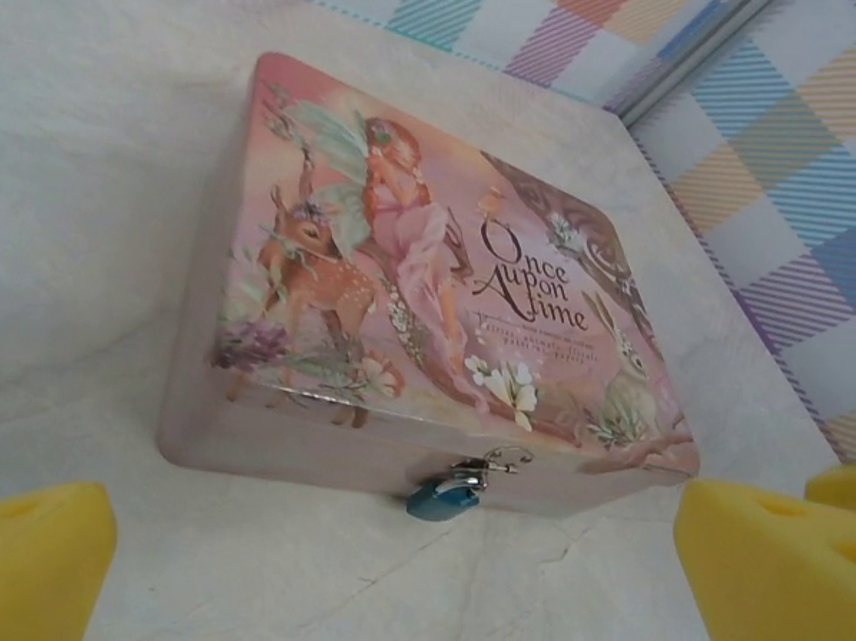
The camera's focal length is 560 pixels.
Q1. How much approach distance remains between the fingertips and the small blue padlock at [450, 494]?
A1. approximately 11.2 cm

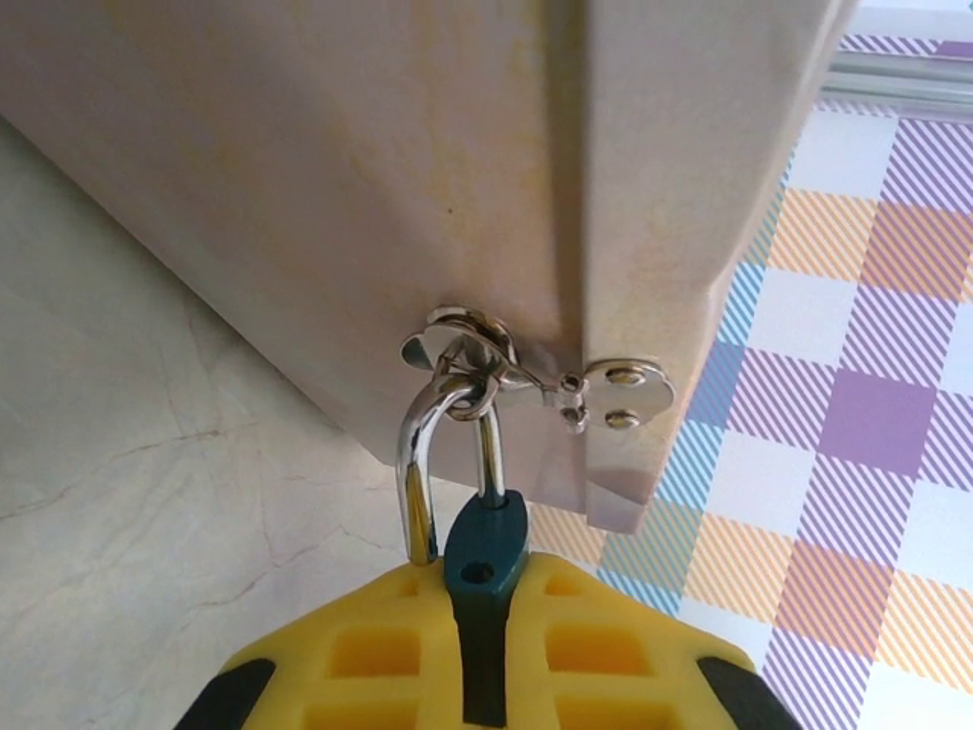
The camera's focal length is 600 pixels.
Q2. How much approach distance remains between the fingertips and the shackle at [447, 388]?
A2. approximately 0.9 cm

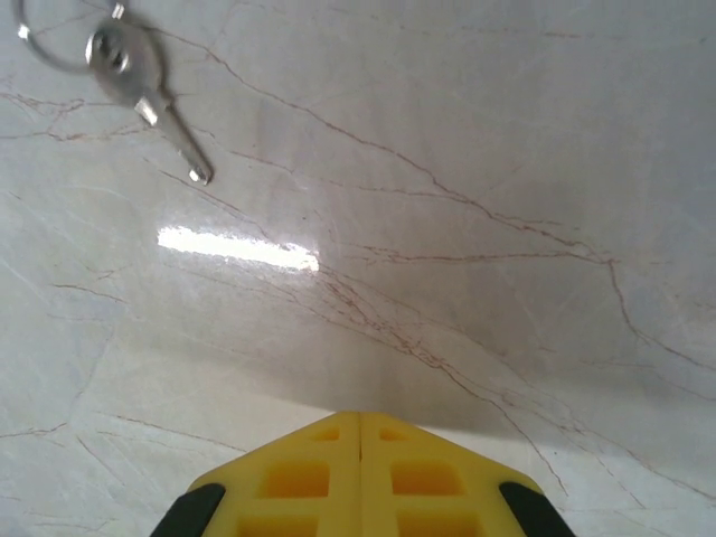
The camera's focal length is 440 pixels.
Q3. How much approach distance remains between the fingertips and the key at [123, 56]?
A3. approximately 1.7 cm

